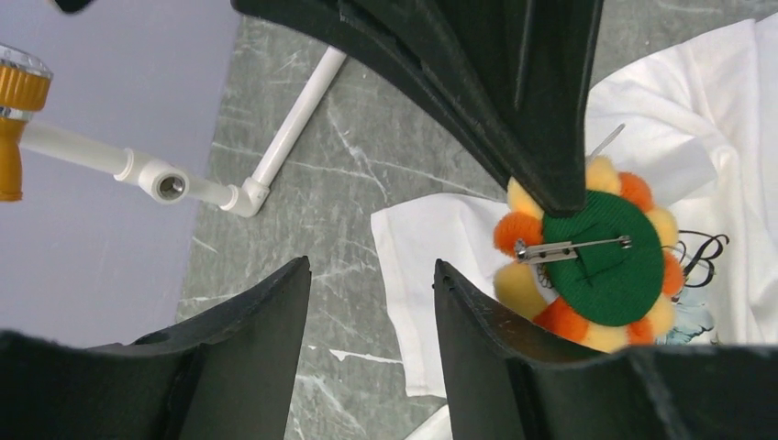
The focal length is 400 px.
### Which of left or right would make the claim 'the bare metal pin at pixel <550, 252> isn't on the gripper's ___' a lie, judging by the camera view?
right

### Would it be wrong to say the bare metal pin at pixel <550, 252> is in the left half of the picture?
yes

